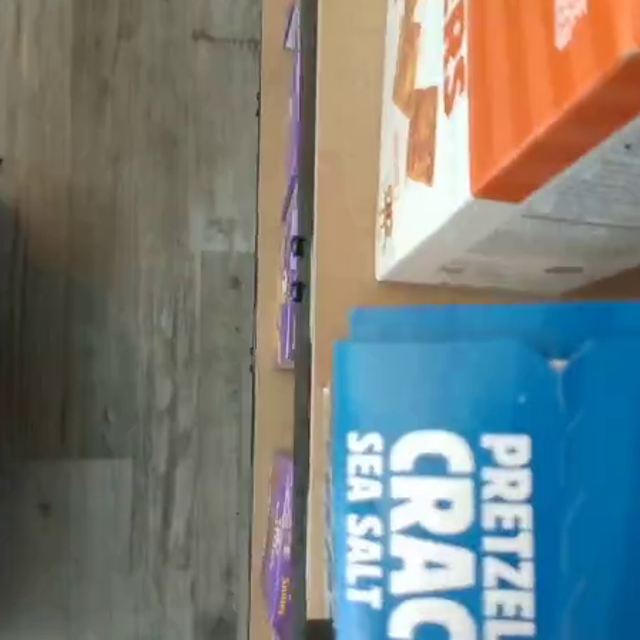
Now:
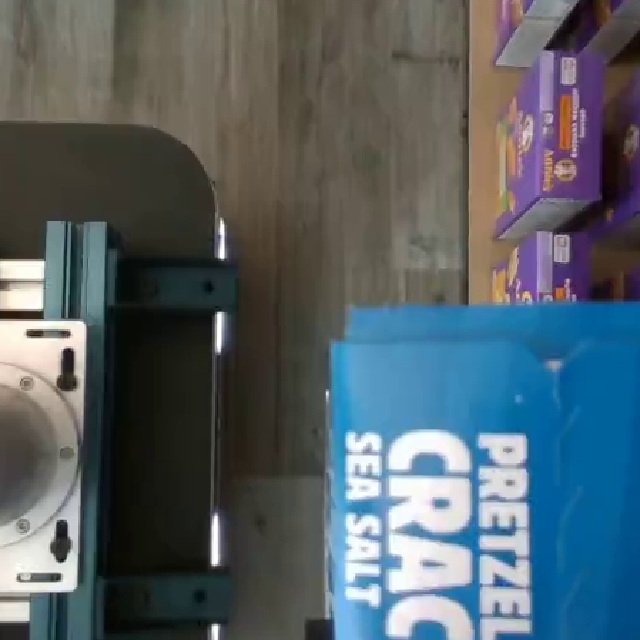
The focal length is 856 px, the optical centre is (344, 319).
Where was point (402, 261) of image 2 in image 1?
[199, 243]
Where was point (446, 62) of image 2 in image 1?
[246, 43]
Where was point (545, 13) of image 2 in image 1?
out of view
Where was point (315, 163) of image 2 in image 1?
[110, 142]
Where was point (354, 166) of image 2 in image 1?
[150, 146]
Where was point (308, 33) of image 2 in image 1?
[104, 10]
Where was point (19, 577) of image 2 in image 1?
out of view
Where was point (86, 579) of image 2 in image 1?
out of view
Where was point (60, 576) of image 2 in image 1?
out of view
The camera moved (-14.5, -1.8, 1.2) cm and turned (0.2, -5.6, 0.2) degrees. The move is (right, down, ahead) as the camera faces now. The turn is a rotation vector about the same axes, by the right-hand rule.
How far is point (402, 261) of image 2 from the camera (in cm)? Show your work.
Same point in image 1: (199, 243)
Lens distortion: small
Without the rotation = (199, 243) rotated by (-0.2, 5.6, -0.2) degrees = (284, 247)
Parallax in x = 284 - 402 = -118 px
Pixels from centre = 284 - 344 = -60 px
Depth = (focal length * move right - pixels from centre * move ahead) / parallax = (856 * (-14.5) - (-60) * 1.2) / (-118) = (-12412 - (-72)) / (-118) = -12340 / (-118) = 104.6 cm
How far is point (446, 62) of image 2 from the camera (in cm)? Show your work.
Same point in image 1: (246, 43)
Lens distortion: small
Without the rotation = (246, 43) rotated by (-0.2, 5.6, -0.2) degrees = (329, 48)
Parallax in x = 329 - 446 = -117 px
Pixels from centre = 329 - 344 = -15 px
Depth = (focal length * move right - pixels from centre * move ahead) / parallax = (856 * (-14.5) - (-15) * 1.2) / (-117) = (-12412 - (-18)) / (-117) = -12394 / (-117) = 105.9 cm
